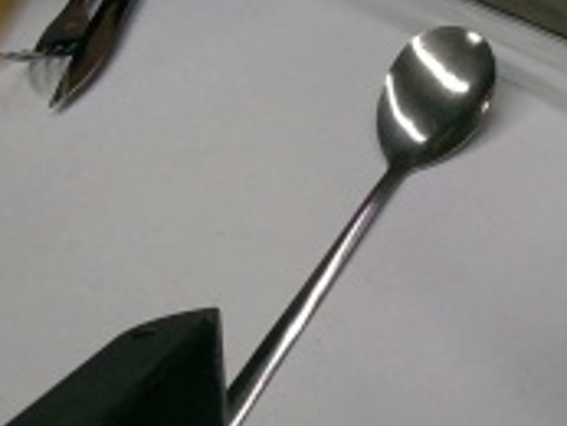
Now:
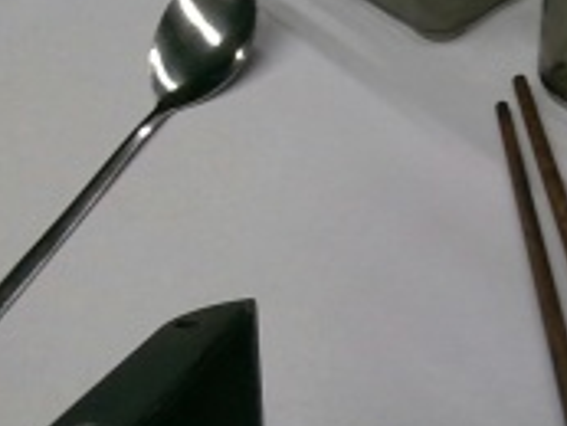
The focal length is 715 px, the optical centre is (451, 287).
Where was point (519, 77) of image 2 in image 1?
out of view
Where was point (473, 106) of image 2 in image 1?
out of view
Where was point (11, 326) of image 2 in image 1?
[265, 414]
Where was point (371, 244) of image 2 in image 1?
out of view
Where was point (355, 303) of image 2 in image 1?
out of view
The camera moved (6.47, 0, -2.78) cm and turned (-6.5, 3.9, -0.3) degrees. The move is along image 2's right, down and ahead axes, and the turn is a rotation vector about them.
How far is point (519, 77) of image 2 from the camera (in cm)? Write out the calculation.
In image 1: out of view, so can't triangulate
Depth ≈ 22.8 cm
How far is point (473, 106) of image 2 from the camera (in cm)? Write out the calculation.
In image 1: out of view, so can't triangulate
Depth ≈ 22.5 cm
